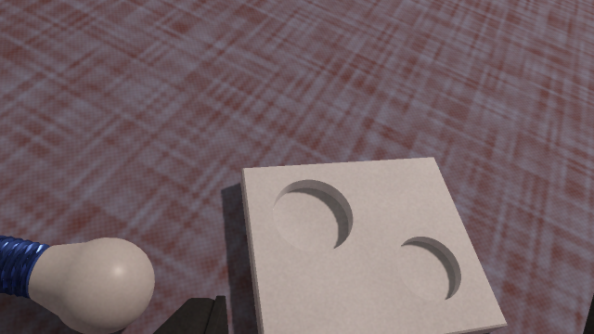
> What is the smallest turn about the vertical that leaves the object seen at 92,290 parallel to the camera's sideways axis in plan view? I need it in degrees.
9°.
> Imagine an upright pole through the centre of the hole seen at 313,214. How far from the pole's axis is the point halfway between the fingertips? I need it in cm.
3 cm.
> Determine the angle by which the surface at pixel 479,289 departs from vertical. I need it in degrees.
90°.
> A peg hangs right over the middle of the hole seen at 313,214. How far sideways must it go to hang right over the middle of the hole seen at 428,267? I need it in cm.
3 cm.
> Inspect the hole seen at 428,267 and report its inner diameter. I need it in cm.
2 cm.
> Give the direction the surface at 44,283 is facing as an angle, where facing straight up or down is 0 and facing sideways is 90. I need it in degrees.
36°.
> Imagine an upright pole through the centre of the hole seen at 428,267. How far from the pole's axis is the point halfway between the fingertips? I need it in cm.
2 cm.
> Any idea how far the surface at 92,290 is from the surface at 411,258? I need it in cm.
8 cm.
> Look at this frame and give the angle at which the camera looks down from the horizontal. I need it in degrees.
54°.
